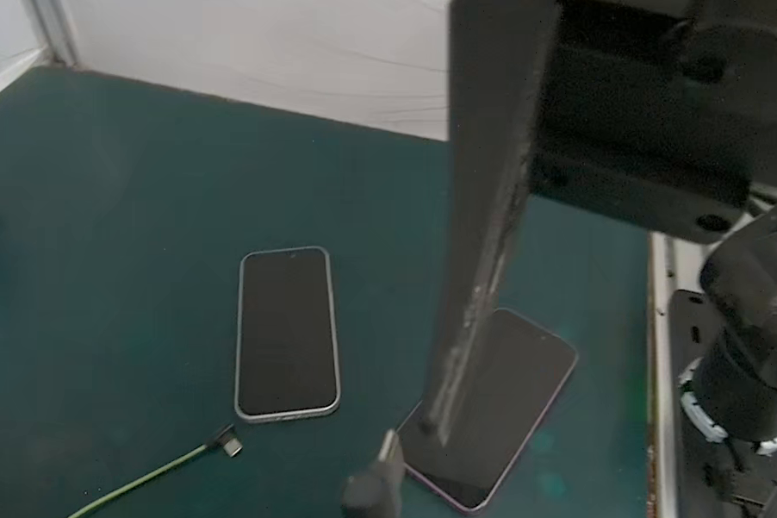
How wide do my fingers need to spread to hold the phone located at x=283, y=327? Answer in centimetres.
7.4
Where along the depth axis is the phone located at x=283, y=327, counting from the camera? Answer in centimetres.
44.1
